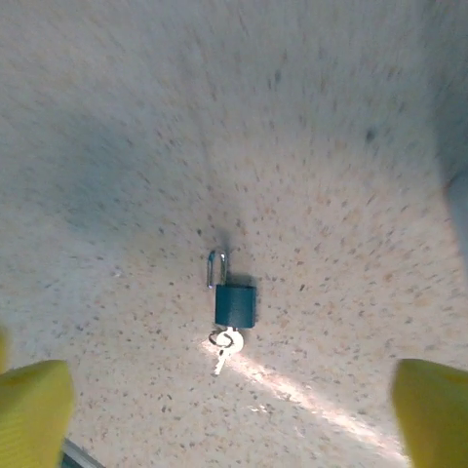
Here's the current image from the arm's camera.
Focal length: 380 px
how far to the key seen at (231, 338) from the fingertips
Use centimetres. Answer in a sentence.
Measured from the fingertips, the key seen at (231, 338) is 15.0 centimetres away.

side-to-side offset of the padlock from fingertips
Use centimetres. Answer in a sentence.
Lining my fingers up with the padlock takes a sideways move of 0.4 centimetres right.

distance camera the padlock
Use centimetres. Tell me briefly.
The padlock is at a depth of 22.6 centimetres.

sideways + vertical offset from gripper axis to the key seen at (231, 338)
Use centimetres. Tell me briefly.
It's 0.2 centimetres right and 9.1 centimetres down.

